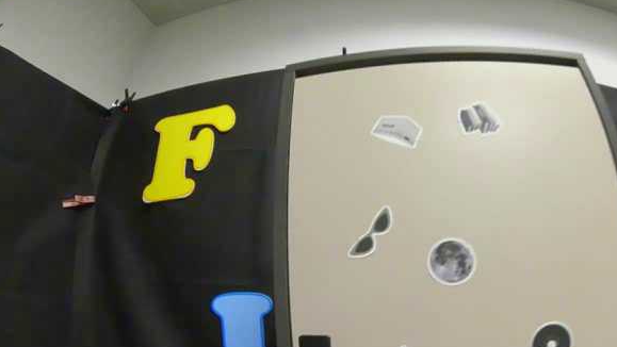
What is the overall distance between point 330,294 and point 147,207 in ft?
2.572

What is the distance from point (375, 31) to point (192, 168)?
30.09 inches

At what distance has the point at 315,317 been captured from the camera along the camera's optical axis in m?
0.299

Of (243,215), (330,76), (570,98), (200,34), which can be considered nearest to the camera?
(570,98)

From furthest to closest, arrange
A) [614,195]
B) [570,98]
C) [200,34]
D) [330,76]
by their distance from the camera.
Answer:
[200,34] → [330,76] → [570,98] → [614,195]

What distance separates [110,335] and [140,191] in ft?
1.593

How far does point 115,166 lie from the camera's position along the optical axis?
1008mm

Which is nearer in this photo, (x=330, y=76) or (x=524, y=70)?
(x=524, y=70)

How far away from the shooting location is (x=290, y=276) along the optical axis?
1.067 feet

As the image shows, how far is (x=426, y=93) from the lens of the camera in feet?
1.167

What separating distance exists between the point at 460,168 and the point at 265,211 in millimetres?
587

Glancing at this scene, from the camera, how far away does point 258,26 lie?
124.5 centimetres

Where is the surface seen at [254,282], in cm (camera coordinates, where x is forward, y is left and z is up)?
(76.5, 13.5, -28.4)

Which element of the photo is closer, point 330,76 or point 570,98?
point 570,98

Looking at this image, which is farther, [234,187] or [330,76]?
[234,187]

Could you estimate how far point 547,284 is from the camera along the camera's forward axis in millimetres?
234

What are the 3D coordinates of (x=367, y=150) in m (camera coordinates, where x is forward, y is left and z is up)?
(0.350, -0.059, 0.028)

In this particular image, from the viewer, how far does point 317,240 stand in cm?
33.0

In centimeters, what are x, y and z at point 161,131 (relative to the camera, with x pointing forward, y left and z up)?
(101.8, 46.5, 17.5)

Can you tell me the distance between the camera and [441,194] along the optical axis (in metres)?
0.304

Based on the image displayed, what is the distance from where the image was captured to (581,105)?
287 mm

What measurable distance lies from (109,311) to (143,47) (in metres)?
1.255

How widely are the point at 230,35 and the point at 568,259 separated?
1.370m
